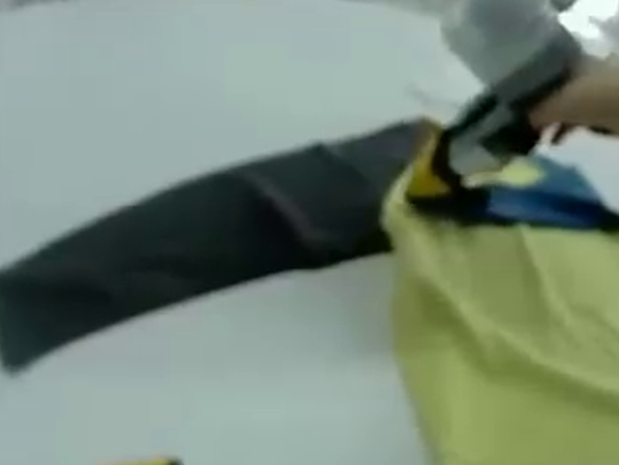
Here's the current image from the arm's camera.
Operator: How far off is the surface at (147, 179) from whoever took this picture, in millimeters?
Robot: 345 millimeters.
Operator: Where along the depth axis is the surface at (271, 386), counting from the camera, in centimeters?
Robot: The surface at (271, 386) sits about 22.9 centimeters away.
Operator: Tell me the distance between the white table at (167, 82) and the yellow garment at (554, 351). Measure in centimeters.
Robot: Around 50.4 centimeters.
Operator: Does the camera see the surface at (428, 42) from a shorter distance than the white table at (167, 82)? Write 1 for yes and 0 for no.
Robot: 0
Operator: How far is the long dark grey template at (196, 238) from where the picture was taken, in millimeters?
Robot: Estimated at 302 millimeters.
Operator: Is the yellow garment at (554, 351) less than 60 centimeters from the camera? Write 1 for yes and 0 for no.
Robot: 1
